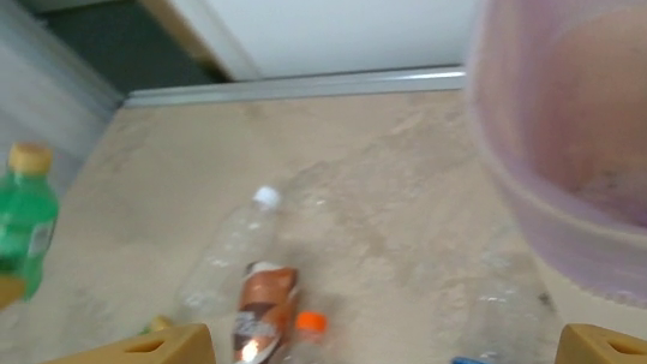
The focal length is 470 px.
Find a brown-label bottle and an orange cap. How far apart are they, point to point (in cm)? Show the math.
Brown-label bottle: pixel (270, 286), depth: about 48.9 cm
Orange cap: pixel (310, 321), depth: about 47.1 cm
Gap in the image plane: about 5.3 cm
Depth gap = 48.9 - 47.1 = 1.8 cm
Straight-line distance = sqrt(gap in the image plane^2 + depth gap^2) = sqrt(5.3^2 + 1.8^2) = 5.6 cm
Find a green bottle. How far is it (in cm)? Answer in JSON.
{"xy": [28, 198], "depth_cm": 41.5}
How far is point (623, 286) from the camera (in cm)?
19.2
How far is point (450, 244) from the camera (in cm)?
50.9
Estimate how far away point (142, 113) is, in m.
0.852
